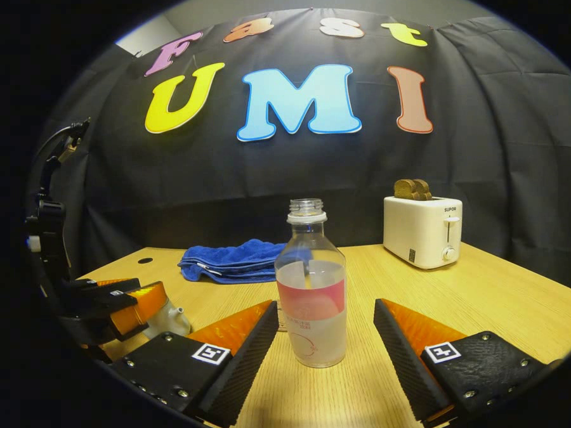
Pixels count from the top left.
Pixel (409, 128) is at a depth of 47 cm.
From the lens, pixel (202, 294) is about 35 cm away.
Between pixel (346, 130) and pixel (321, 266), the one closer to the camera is pixel (321, 266).
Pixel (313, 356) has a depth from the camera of 15 cm.
